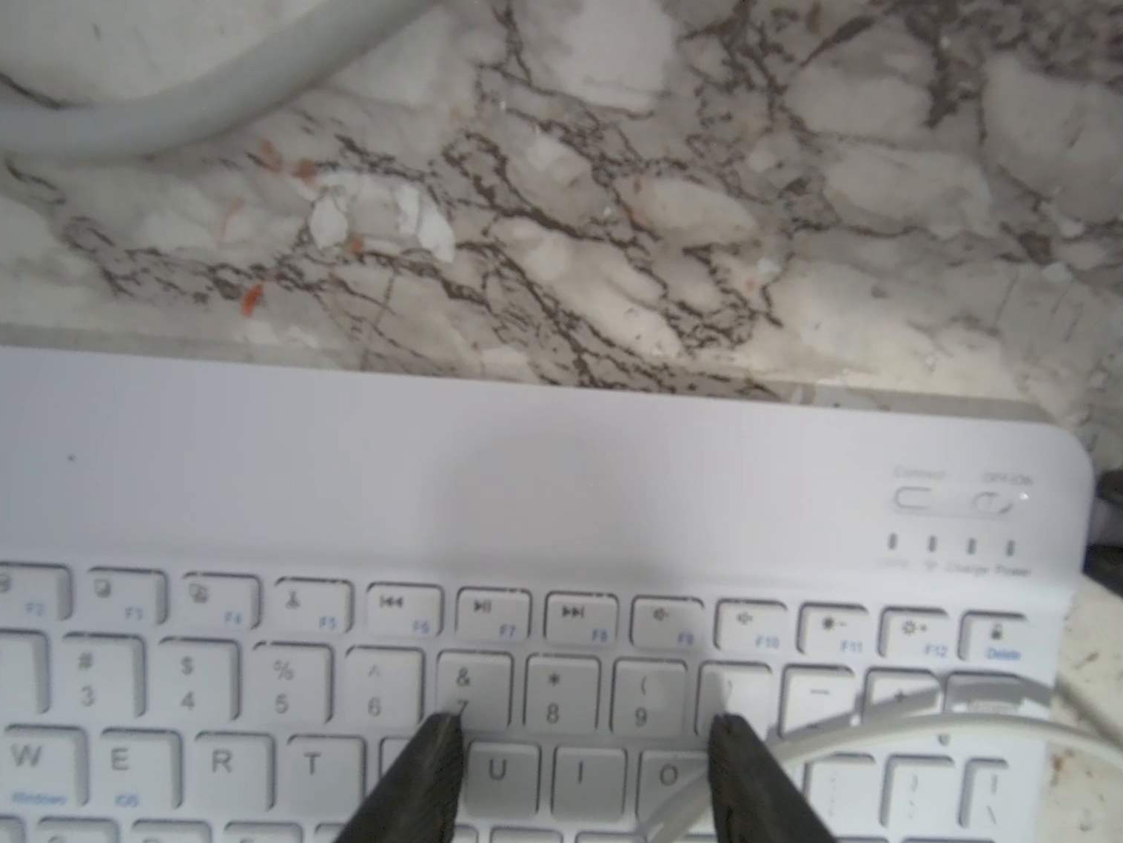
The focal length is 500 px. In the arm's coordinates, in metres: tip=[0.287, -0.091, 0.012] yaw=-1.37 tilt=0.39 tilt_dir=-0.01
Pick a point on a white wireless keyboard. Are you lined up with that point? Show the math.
White wireless keyboard: at (198, 569)
Where the gripper would land: (581, 726)
Error right in the picture ≈ -0.071 m
Error up in the picture ≈ 0.031 m
Picture right, in the arm's axes = (cos(yaw), sin(yaw)) = (cos(-1.37), sin(-1.37)) = (0.199, -0.980)
Picture up, in the arm's axes = (-sin(yaw), cos(yaw)) = (0.980, 0.199)
Move = error right · picture right + error up · picture up = -0.071 · (0.199, -0.980) + 0.031 · (0.980, 0.199) = (0.016, 0.076) m
New position = tip + move = (0.287, -0.091) + (0.016, 0.076) = (0.303, -0.015) m
Distance to move = √(0.016² + 0.076²) = 0.078 m
Lined up (within 0.02 m)? 0.078 ≥ 0.02, so no
